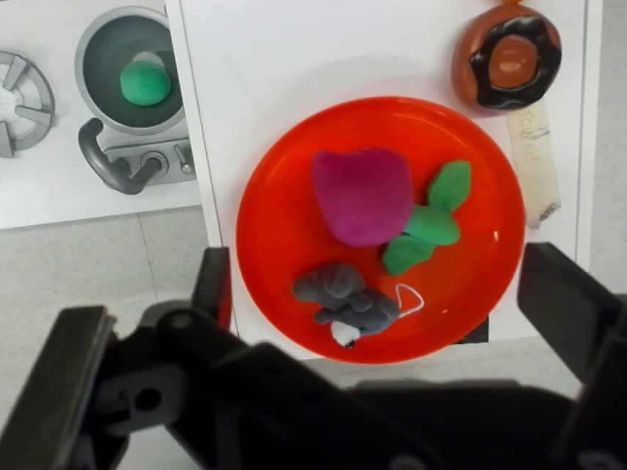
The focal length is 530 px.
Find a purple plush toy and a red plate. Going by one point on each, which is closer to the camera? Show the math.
Purple plush toy: pixel (364, 188), depth ≈ 30.9 cm
Red plate: pixel (286, 243), depth ≈ 36.0 cm
Comparison: 30.9 < 36.0
Closer to the camera: purple plush toy
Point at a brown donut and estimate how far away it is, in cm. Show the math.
Pixel: (506, 55)
Edge pixels: (493, 111), (520, 6)
Span in the image = √((520 − 493)² + (111 − 6)²) = 108 px
Actual span ≈ 5.9 cm
Depth = focal length × actual span / span in the image = 530 × 5.9 / 108 = 29.0 cm
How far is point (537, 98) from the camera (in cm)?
31.0
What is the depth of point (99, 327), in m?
0.109
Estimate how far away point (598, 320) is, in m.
0.125
